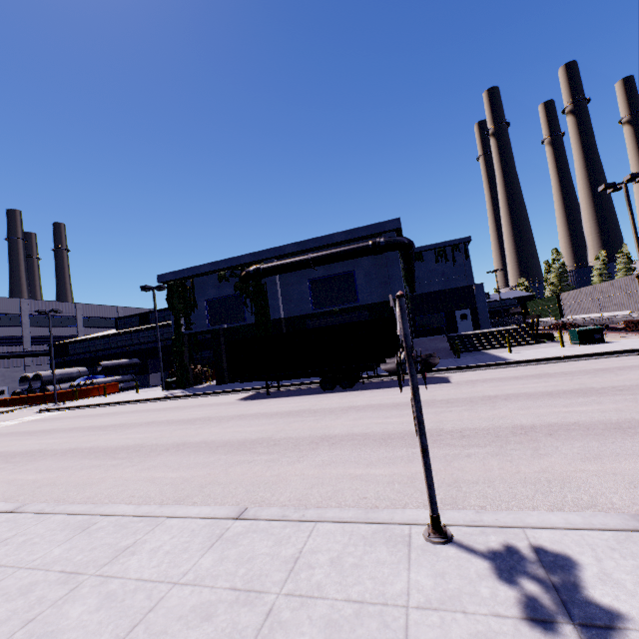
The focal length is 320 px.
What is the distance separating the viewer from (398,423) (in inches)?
374

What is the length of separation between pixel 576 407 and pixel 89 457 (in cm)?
1481

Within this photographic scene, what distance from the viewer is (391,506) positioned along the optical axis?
5008 millimetres

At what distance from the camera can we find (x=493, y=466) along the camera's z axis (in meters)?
5.89

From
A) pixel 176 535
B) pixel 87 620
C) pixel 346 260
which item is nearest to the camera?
pixel 87 620

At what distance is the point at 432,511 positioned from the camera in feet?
12.2

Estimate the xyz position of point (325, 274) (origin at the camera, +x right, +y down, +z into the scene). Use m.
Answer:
(0.53, -3.68, 25.86)

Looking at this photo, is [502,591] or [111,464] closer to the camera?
[502,591]

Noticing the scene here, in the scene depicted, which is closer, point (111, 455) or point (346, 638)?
point (346, 638)

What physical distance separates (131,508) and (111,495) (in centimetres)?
204

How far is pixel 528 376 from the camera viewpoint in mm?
13914

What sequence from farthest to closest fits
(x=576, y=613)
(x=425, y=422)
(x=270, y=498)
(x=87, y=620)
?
1. (x=425, y=422)
2. (x=270, y=498)
3. (x=87, y=620)
4. (x=576, y=613)

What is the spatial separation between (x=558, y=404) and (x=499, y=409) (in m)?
1.56

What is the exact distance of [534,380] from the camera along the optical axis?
12922 mm

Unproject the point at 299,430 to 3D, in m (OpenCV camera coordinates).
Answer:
(-0.66, 3.57, 10.25)

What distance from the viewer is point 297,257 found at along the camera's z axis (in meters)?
26.6

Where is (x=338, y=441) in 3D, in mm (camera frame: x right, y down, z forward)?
(523, 3284, 8578)

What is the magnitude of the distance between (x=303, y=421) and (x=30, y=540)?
24.7ft

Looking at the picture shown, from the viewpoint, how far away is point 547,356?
17188 millimetres

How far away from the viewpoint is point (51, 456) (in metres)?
11.3

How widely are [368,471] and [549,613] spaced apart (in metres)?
3.99

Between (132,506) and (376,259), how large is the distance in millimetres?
22058

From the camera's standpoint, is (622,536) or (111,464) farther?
(111,464)
